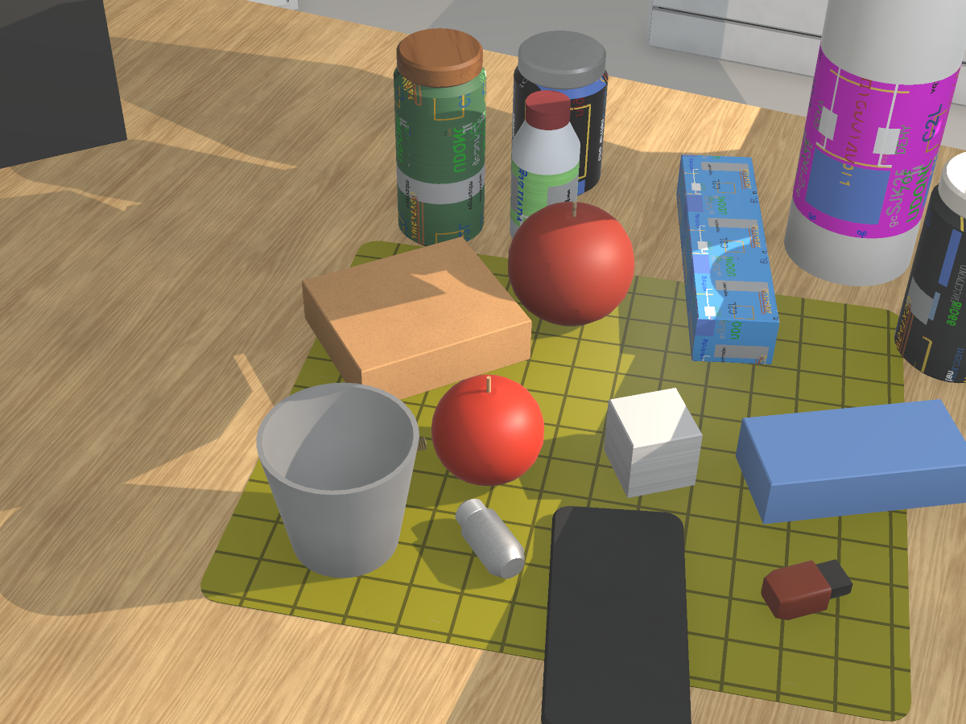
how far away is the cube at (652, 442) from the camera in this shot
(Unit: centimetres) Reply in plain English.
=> The camera is separated from the cube at (652, 442) by 78 centimetres.
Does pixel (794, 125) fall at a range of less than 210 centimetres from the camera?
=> Yes
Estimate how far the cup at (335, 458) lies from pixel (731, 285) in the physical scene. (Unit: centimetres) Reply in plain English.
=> Straight-line distance, pixel (731, 285) to the cup at (335, 458): 29 centimetres.
